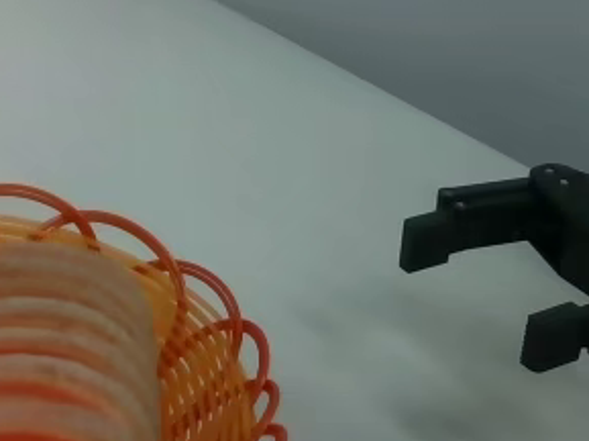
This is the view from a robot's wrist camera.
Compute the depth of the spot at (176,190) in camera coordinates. 22.5 in
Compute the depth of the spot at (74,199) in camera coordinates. 20.4 in
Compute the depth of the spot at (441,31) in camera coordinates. 35.3 in
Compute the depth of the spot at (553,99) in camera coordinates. 35.3 in
